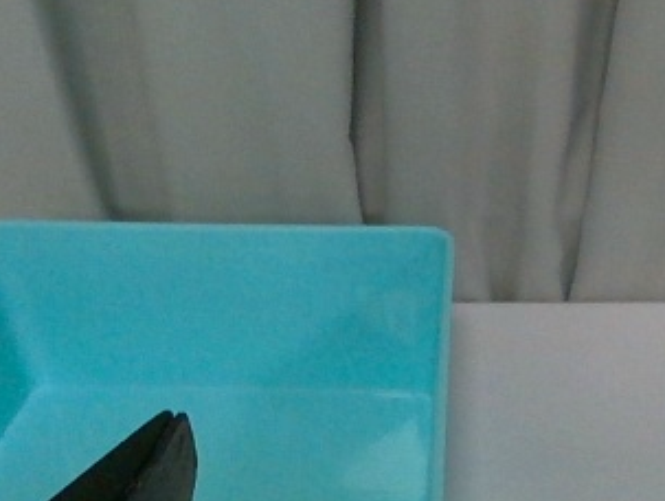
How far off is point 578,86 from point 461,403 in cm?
17.9

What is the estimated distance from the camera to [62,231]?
0.457 meters

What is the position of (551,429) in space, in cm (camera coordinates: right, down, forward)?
(11.5, 9.4, 45.0)

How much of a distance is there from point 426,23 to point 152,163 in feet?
0.578

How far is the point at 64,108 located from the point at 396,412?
23.1 cm

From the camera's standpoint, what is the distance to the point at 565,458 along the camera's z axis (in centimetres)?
43.2

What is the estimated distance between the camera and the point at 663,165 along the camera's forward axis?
45.9cm

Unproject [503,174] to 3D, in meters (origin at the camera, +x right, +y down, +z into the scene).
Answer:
(0.094, -0.041, 0.472)

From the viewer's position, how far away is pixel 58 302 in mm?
481

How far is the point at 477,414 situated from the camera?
0.464 m

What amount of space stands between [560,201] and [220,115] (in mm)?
192

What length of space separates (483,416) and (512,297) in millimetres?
102

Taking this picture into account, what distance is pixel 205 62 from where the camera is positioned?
1.458 feet

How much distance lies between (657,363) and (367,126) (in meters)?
0.214

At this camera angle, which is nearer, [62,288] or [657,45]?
[657,45]

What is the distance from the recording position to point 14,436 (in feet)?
1.575

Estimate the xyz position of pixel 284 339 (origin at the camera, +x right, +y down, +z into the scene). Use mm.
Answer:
(-24, 47, 473)

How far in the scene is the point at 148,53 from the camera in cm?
44.6

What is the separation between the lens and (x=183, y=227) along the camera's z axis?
445mm

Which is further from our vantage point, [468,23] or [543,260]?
[543,260]
